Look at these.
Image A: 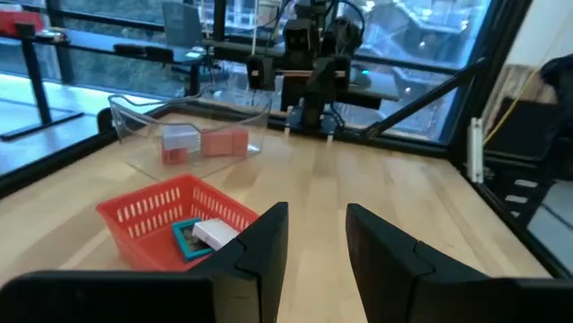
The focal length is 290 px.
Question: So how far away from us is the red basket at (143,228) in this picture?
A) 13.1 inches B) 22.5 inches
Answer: A) 13.1 inches

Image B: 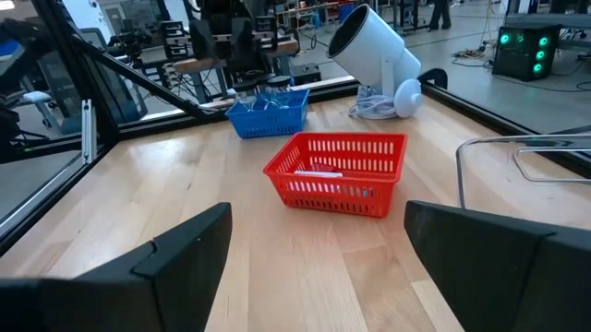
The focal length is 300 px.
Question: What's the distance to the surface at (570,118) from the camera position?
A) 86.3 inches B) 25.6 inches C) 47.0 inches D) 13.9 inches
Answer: A) 86.3 inches

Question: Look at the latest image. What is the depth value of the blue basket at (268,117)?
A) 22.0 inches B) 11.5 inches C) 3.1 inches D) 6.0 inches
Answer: A) 22.0 inches

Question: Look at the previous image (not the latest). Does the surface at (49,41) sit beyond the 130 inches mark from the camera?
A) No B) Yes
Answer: A) No

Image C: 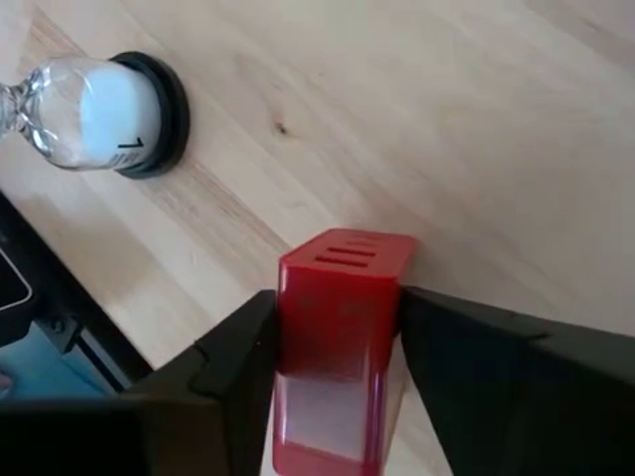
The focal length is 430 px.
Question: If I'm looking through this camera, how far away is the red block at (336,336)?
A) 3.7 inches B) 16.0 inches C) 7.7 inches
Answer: A) 3.7 inches

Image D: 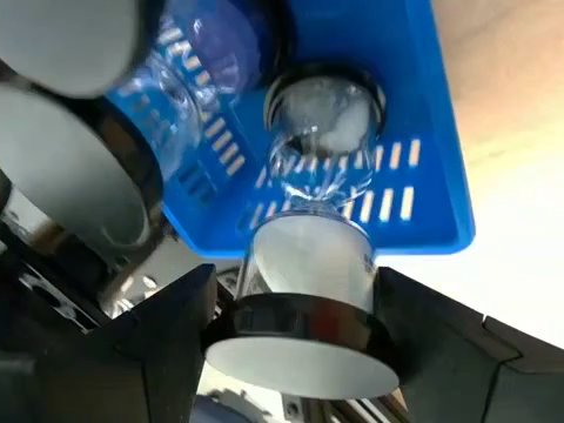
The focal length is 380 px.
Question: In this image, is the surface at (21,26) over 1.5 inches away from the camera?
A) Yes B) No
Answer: A) Yes

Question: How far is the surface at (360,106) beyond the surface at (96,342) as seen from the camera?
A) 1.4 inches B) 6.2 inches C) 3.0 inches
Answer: C) 3.0 inches

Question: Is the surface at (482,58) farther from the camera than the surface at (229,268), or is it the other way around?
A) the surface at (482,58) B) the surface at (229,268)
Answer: B) the surface at (229,268)

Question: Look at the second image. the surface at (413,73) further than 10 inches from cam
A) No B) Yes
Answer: B) Yes

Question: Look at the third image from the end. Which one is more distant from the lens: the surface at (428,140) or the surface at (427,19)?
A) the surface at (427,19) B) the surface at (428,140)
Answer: A) the surface at (427,19)

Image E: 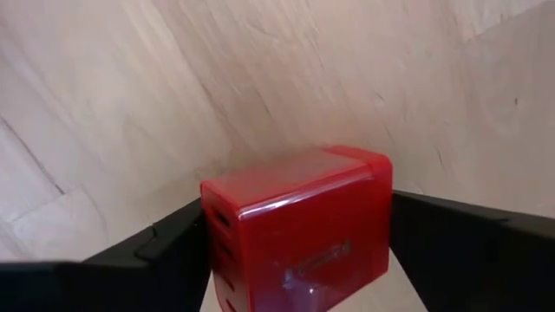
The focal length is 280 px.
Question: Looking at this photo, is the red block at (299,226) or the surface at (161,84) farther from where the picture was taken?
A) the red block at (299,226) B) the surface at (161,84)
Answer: B) the surface at (161,84)

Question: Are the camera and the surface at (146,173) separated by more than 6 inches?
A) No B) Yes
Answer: A) No

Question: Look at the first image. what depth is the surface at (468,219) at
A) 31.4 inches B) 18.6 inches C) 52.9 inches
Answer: B) 18.6 inches

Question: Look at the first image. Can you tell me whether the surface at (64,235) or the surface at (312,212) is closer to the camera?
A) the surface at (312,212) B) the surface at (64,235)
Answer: B) the surface at (64,235)

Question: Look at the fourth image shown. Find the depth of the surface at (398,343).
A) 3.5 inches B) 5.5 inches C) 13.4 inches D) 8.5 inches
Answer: A) 3.5 inches

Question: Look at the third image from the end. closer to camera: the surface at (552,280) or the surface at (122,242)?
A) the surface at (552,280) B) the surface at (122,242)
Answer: A) the surface at (552,280)

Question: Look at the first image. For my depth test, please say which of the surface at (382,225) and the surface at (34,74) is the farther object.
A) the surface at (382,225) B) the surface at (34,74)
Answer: B) the surface at (34,74)

